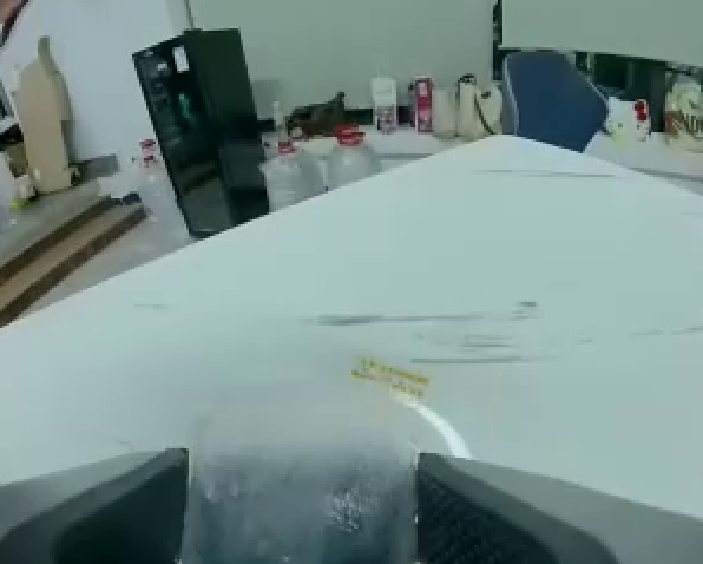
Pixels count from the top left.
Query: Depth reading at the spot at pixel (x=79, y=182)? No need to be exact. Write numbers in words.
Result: two hundred seventy centimetres
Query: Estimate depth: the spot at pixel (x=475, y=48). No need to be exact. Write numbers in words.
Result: one hundred sixty-nine centimetres
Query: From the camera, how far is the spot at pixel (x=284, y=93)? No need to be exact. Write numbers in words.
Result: two hundred eight centimetres
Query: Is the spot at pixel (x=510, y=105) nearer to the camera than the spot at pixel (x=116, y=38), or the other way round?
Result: the spot at pixel (x=510, y=105)
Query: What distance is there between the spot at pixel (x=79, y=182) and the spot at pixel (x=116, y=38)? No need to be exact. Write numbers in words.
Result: one hundred forty-four centimetres
